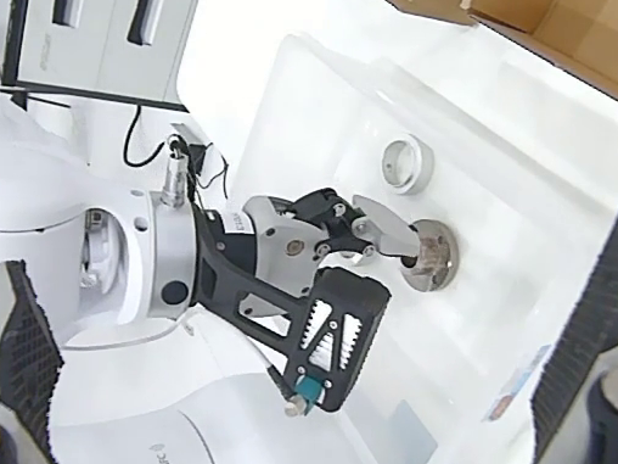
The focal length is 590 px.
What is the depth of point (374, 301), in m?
0.277
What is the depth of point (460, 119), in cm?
43.7
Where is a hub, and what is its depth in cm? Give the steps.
Location: (437, 253)
Endpoints: (428, 291), (437, 221)
Apparent span = √((437 - 428)² + (291 - 221)²) = 71 px
Real span ≈ 5.3 cm
Distance from the camera = focal length × real span / apparent span = 590 × 5.3 / 71 = 44.0 cm
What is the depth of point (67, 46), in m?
0.957
